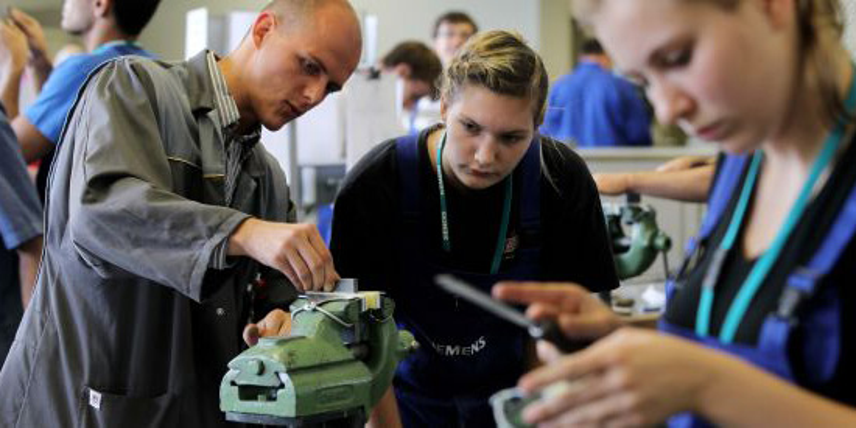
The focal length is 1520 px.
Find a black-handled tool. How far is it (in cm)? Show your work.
Position in the image: (511, 315)
Edge pixels: (435, 277), (584, 347)
Span in the image = √((584 − 435)² + (347 − 277)²) = 165 px
Actual span ≈ 22.2 cm
Distance from the camera = focal length × actual span ÷ span in the image = 1520 × 22.2 ÷ 165 = 204.5 cm
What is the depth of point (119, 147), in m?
2.796
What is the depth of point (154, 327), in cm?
295.2
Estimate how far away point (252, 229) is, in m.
2.698
